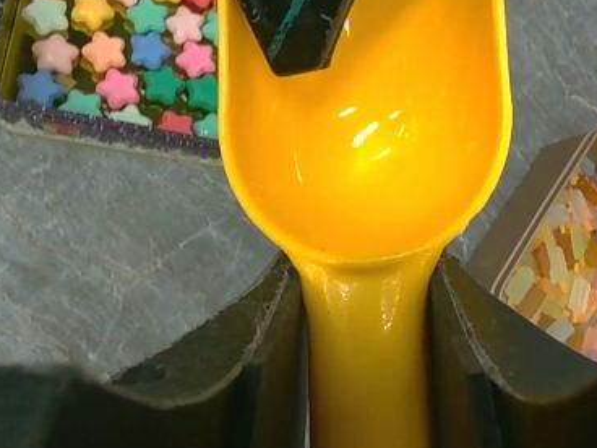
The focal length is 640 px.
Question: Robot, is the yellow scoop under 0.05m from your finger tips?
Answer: yes

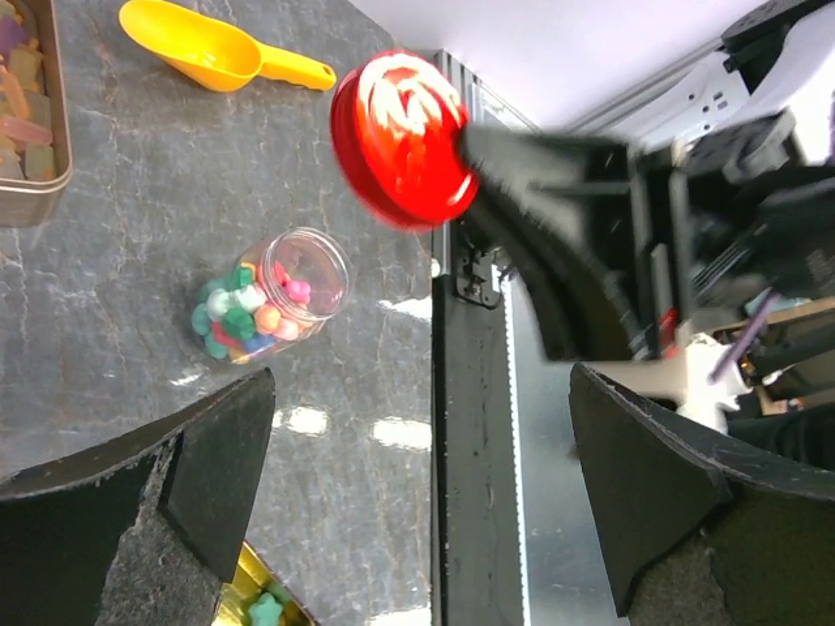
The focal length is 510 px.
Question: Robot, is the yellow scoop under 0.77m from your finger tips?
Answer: yes

